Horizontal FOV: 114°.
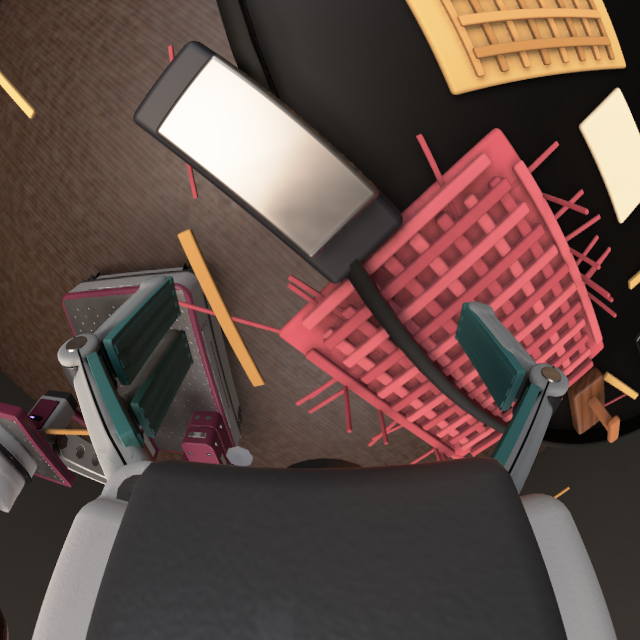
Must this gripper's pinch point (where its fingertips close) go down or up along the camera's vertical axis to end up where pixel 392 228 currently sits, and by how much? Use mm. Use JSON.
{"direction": "up", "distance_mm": 69}

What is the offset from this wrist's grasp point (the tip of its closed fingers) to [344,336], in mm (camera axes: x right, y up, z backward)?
(22, -15, -159)

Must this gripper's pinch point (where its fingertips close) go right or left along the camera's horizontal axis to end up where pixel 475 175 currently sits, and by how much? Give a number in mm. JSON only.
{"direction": "right", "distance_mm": 123}

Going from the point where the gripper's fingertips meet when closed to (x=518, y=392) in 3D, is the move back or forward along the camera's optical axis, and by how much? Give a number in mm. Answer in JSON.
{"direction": "back", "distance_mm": 37}

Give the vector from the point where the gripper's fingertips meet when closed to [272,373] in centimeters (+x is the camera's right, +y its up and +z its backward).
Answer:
(-19.7, -22.1, -117.6)

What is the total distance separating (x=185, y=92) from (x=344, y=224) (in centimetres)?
14.3

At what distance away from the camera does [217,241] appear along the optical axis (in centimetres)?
102.2

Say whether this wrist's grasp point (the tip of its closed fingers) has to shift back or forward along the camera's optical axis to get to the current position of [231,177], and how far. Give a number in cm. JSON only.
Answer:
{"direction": "forward", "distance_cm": 6.0}

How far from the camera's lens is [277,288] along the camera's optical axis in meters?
1.114

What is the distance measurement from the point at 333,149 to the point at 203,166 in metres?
0.087

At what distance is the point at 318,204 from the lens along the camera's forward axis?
0.666 feet

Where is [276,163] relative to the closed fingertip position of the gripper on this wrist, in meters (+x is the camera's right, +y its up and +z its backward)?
(-0.028, 0.101, -0.056)

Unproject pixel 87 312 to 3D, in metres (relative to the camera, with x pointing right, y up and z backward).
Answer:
(-0.780, 0.025, -0.883)

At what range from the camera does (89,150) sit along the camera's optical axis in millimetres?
822

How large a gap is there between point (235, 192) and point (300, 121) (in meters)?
0.064

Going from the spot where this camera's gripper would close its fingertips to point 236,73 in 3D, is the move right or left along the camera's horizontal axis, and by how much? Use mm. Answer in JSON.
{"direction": "left", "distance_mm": 53}

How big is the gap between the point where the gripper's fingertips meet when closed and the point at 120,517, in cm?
10.7

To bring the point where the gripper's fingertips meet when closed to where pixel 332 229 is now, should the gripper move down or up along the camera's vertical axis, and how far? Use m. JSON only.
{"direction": "up", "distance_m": 0.062}

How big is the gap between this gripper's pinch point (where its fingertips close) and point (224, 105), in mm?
154

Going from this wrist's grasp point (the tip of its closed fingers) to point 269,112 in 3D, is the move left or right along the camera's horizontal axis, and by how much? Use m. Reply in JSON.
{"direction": "left", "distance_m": 0.032}
